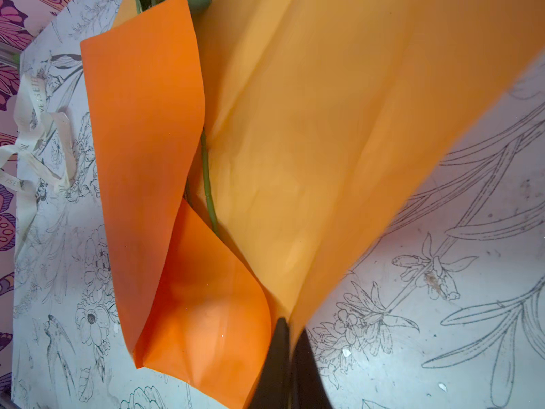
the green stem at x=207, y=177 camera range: 0.237m
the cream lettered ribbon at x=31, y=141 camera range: 0.465m
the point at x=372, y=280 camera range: 0.162m
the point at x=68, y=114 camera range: 0.428m
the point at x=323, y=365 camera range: 0.179m
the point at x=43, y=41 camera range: 0.499m
